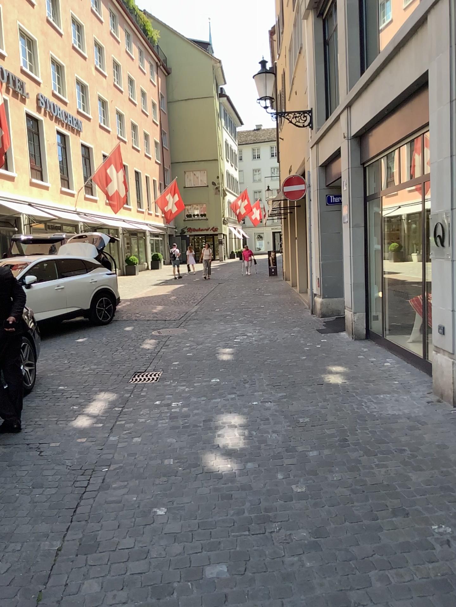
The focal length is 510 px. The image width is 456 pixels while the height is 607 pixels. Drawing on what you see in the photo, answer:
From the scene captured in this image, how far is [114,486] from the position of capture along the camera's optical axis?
3475 millimetres

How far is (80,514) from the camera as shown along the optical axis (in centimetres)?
312

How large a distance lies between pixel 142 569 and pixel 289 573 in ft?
2.43

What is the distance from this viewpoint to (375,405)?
4711 millimetres

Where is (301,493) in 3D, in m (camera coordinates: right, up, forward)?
(0.46, -1.21, 3.19)

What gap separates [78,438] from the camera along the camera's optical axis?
171 inches

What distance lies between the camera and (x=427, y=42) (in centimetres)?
455

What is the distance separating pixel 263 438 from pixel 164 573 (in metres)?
1.76

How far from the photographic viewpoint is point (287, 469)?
3545 millimetres

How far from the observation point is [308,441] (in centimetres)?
402

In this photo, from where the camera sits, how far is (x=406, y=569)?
7.85 ft

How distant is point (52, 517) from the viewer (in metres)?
3.11

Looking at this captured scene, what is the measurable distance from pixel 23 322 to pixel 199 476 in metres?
2.50

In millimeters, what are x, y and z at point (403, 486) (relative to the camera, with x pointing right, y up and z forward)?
(1098, -1160, 3180)

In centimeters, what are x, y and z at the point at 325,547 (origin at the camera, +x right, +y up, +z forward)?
(50, -127, 261)
